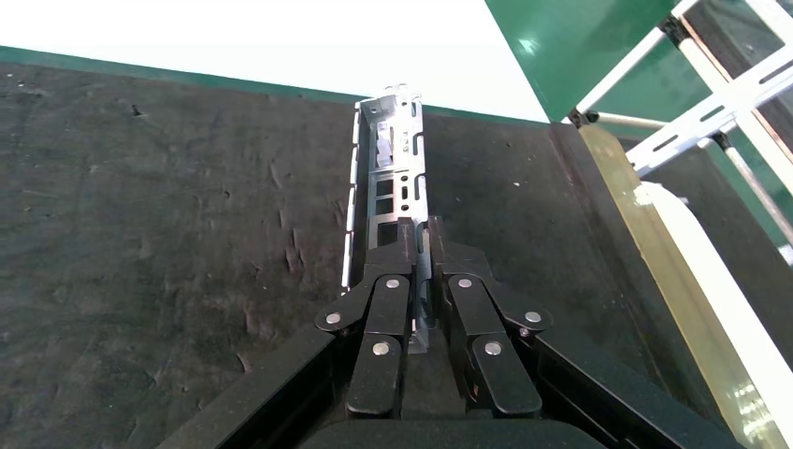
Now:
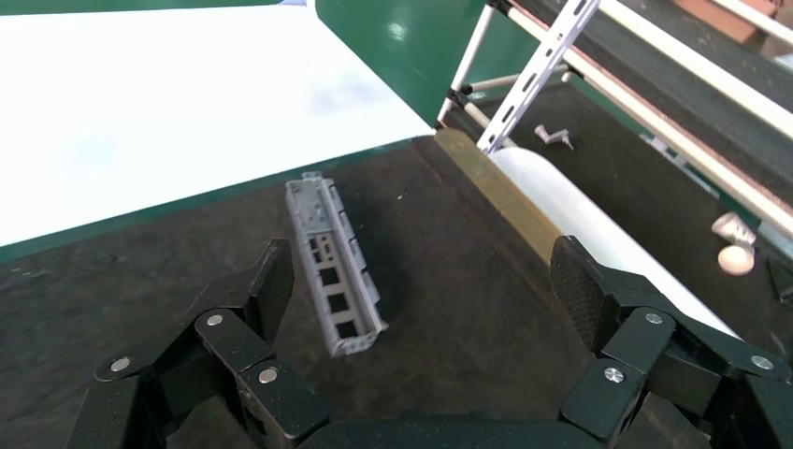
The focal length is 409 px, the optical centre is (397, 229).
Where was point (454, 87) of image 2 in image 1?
[581, 109]
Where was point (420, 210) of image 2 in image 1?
[537, 210]
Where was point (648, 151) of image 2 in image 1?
[775, 257]
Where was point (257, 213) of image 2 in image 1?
[335, 131]
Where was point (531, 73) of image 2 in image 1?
[722, 101]
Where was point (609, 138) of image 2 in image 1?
[732, 226]
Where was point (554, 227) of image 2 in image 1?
[706, 305]
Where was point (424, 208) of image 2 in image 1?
[542, 208]
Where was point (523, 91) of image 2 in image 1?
[699, 120]
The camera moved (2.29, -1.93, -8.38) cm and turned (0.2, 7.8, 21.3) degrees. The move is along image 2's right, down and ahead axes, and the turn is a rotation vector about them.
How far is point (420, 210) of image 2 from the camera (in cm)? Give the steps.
In image 1: (537, 210)
Lens distortion: small
Corrected for the turn = (537, 210) rotated by (-0.2, -7.8, -21.3) degrees = (463, 174)
Shift in x = 463 − 420 = 43 px
Pixels from centre = 463 − 397 = 66 px
Depth = (focal length × move right − pixels from centre × move ahead) ÷ shift = (409 × 2.29 − 66 × (-8.38)) ÷ 43 = (936.61 − (-553.08)) ÷ 43 = 1489.69 ÷ 43 = 34.6 cm
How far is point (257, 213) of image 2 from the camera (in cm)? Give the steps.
In image 1: (335, 131)
Lens distortion: small
Corrected for the turn = (335, 131) rotated by (-0.2, -7.8, -21.3) degrees = (245, 170)
Shift in y = 170 − 213 = -43 px
Pixels from centre = 170 − 229 = -59 px
Depth = (focal length × move down − pixels from centre × move ahead) ÷ shift = (409 × (-1.93) − (-59) × (-8.38)) ÷ (-43) = (-789.37 − 494.42) ÷ (-43) = -1283.79 ÷ (-43) = 29.9 cm
